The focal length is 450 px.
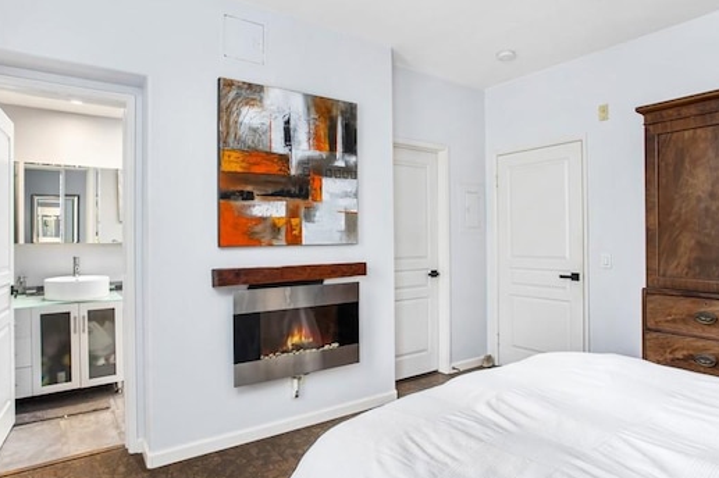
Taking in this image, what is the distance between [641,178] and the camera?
3.33 meters

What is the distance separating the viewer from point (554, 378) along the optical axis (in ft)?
5.53

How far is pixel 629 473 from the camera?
1042 mm

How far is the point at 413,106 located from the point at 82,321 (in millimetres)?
3263

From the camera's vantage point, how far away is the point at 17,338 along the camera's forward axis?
3247mm

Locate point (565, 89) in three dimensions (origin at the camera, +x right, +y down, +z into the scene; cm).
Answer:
(169, -124, 380)

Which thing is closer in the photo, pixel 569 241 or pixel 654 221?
pixel 654 221

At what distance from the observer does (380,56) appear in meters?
3.33

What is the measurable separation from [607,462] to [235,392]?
2.12m

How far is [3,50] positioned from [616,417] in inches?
114

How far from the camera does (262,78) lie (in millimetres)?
2772

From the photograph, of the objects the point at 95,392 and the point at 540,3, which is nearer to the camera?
the point at 540,3

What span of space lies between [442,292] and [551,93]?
1.95 meters

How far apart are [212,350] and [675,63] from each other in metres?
3.59

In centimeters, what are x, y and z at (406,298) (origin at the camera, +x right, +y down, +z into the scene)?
(41, 52, 395)

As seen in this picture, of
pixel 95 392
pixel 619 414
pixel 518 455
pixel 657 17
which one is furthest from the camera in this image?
pixel 95 392

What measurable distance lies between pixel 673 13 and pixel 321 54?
2.28m

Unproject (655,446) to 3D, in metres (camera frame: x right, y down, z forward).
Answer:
(0.74, 0.52, 1.16)

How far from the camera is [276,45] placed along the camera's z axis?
2.84 metres

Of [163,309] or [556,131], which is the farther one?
[556,131]

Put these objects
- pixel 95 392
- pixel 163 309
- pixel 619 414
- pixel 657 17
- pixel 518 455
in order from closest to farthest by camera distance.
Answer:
pixel 518 455 → pixel 619 414 → pixel 163 309 → pixel 657 17 → pixel 95 392

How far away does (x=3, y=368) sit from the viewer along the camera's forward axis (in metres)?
2.60

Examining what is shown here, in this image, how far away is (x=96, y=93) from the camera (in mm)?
2455
